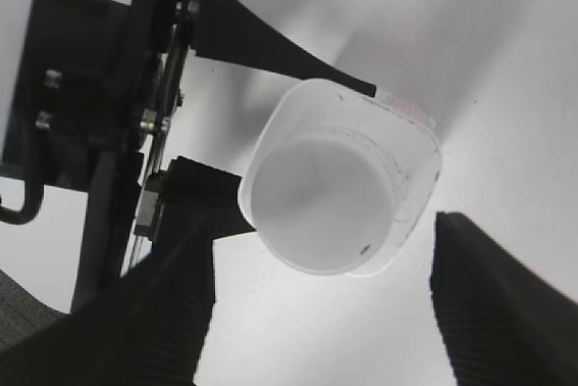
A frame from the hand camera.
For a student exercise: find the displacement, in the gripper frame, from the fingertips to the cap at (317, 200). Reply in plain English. Should be 0.1cm to the left, 0.6cm up and 1.5cm forward.
